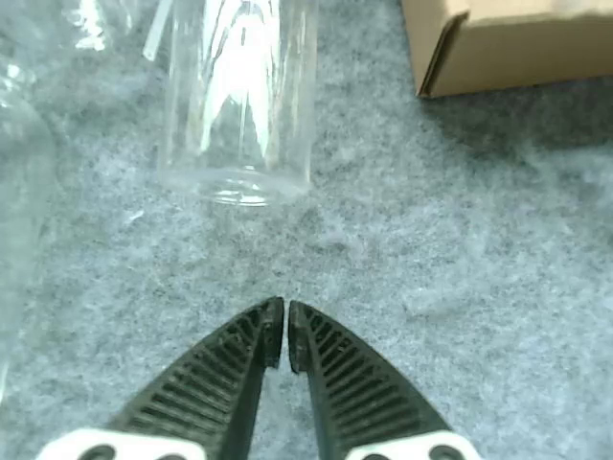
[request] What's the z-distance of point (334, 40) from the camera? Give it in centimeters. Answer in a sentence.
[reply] From the viewpoint of this photo, point (334, 40) is 15.2 centimeters away.
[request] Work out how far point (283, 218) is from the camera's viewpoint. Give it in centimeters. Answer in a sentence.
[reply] From the viewpoint of this photo, point (283, 218) is 14.3 centimeters away.
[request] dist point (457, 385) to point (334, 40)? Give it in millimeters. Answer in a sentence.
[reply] The distance of point (457, 385) from point (334, 40) is about 121 millimeters.
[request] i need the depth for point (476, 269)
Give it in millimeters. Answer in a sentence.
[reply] From the viewpoint of this photo, point (476, 269) is 138 millimeters away.
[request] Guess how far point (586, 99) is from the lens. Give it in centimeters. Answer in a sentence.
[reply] The z-distance from the camera to point (586, 99) is 14.5 centimeters.
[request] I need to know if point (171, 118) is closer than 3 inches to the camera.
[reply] no
